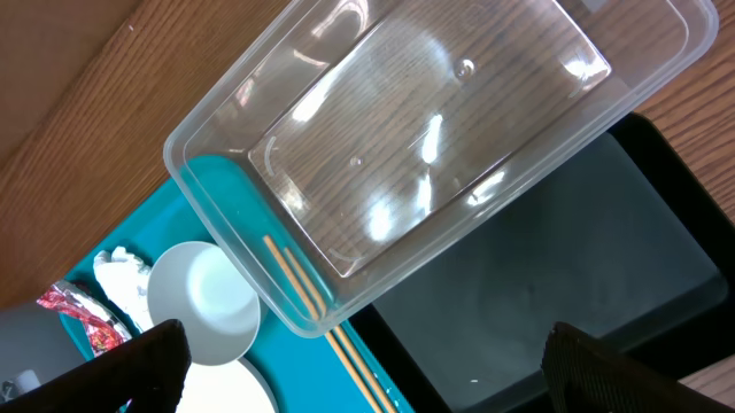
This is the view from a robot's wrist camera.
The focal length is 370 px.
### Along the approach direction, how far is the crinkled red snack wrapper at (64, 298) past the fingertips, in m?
0.241 m.

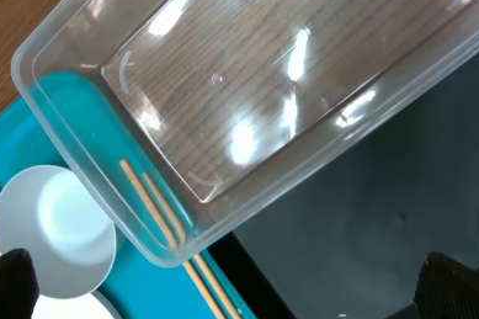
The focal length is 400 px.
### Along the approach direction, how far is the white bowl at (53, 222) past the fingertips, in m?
0.234 m.

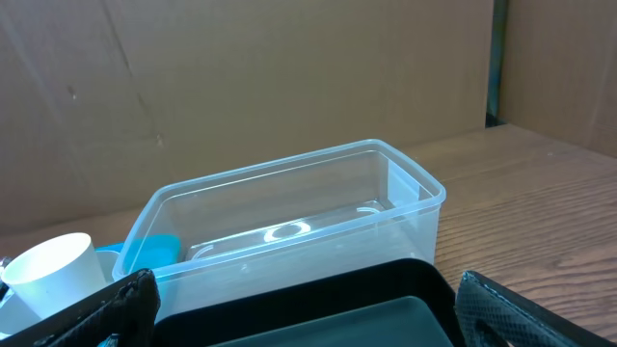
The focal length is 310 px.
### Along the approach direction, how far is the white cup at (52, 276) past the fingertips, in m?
0.151 m.

